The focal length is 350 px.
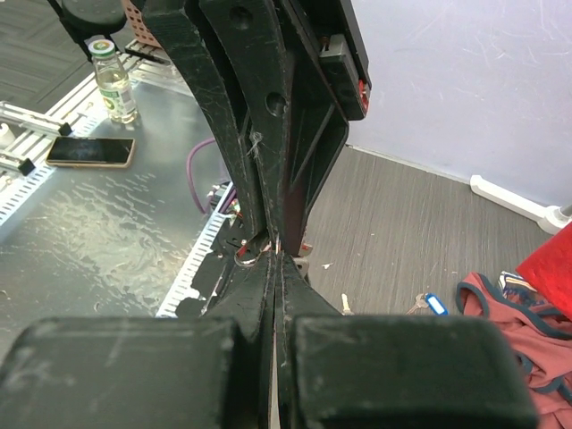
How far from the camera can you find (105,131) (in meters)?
0.773

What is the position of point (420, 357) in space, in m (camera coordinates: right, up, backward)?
(0.013, -0.013, -0.032)

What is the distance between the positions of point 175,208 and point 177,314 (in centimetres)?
21.0

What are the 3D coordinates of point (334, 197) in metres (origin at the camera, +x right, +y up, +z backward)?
(0.112, 0.045, -0.735)

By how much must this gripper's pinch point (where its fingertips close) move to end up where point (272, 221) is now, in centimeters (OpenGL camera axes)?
(-0.2, 1.7, -1.0)

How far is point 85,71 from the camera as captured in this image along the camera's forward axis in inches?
79.25

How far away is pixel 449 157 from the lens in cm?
82.4

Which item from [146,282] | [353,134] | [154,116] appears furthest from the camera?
[353,134]

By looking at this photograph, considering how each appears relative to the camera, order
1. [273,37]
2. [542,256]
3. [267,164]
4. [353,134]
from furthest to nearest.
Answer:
[353,134] → [542,256] → [267,164] → [273,37]

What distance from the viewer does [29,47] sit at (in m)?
2.085

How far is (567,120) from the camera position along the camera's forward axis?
2.214 feet

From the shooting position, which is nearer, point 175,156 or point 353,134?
point 175,156

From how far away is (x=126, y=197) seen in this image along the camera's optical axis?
0.681 m

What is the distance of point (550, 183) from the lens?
78.8cm

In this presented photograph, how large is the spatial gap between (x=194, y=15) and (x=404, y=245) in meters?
0.640

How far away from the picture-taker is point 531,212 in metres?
0.739

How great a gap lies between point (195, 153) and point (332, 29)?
2.156 ft

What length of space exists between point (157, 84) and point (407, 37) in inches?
23.43

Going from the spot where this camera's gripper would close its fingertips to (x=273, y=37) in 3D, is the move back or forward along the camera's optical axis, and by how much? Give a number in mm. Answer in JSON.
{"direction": "back", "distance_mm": 39}

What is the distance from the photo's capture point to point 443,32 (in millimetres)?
634

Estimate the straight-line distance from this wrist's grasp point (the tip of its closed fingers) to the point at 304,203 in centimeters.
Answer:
4.3

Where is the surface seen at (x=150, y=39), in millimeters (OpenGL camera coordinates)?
(-355, 487, -947)

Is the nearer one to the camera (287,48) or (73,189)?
(287,48)

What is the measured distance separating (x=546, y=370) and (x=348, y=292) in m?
0.300

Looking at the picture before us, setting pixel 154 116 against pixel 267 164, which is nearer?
pixel 267 164

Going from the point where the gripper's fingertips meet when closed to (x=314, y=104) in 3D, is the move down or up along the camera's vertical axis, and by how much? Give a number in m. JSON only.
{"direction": "up", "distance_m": 0.071}

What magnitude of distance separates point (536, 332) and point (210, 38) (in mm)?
640
